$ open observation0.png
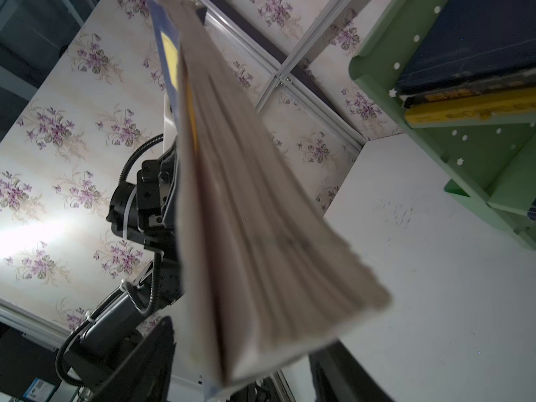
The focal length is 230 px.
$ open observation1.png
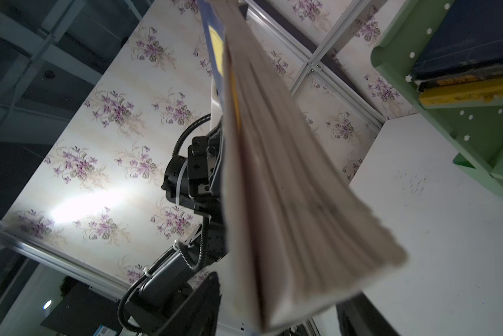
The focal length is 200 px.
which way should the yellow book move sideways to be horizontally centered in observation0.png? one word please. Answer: left
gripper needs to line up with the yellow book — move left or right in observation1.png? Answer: right
